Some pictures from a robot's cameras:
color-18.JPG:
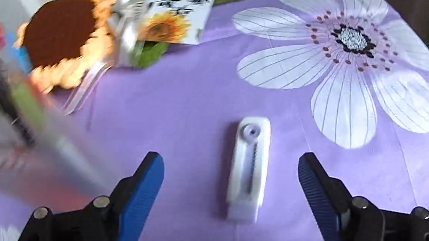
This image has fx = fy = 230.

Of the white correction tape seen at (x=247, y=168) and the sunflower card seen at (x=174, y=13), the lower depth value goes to the white correction tape.
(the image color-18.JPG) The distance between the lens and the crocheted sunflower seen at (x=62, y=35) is 201 millimeters.
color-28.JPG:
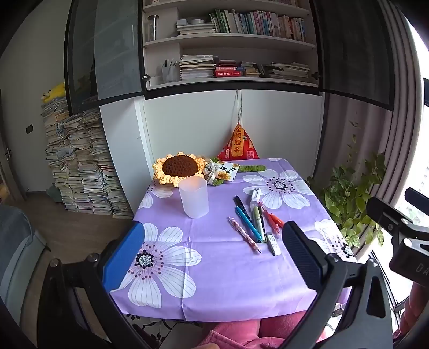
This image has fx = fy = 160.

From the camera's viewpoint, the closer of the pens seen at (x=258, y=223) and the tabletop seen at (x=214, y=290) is the tabletop.
